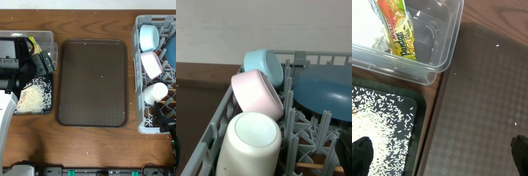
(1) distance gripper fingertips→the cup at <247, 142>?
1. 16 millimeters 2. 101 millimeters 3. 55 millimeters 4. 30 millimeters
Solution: 3. 55 millimeters
